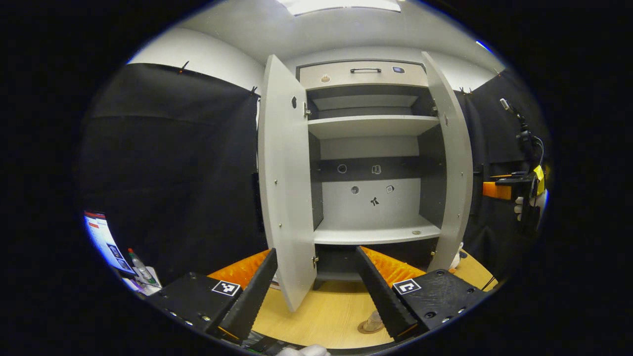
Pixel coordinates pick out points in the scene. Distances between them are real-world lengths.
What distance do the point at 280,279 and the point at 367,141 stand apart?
2.178 feet

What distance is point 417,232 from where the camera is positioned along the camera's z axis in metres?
0.430

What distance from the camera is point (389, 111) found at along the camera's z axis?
61.7cm

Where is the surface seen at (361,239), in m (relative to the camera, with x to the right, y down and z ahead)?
(0.145, 0.212, 0.456)

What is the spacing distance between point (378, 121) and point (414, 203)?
0.459m

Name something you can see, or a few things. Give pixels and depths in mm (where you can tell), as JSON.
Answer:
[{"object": "cabinet", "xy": [371, 163], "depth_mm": 668}, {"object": "clear bottle", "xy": [376, 318]}, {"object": "wooden table", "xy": [322, 316]}]

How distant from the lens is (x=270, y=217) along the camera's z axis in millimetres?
259

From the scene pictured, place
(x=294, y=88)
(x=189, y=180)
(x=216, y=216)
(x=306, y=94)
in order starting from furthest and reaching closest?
(x=216, y=216) > (x=189, y=180) > (x=306, y=94) > (x=294, y=88)

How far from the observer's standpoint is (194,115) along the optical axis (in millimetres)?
594

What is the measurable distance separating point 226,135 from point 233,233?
2.331 ft

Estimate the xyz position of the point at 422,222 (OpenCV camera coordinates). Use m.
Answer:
(0.431, 0.194, 0.517)

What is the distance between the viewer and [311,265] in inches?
17.59

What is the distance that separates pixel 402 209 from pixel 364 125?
0.464m

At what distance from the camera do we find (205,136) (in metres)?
0.694

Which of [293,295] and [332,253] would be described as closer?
[293,295]

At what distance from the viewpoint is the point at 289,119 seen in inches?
13.68

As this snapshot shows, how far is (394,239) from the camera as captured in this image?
42.3 centimetres

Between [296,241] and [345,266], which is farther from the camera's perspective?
[345,266]
